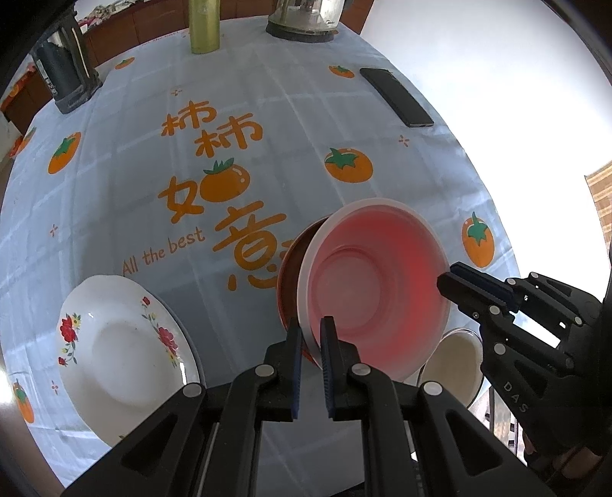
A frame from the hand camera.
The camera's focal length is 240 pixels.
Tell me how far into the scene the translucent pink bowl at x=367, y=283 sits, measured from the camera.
7.1 inches.
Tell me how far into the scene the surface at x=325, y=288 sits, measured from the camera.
6.9 inches.
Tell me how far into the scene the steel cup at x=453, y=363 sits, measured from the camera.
9.0 inches.
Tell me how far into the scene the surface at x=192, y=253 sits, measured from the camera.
8.4 inches.
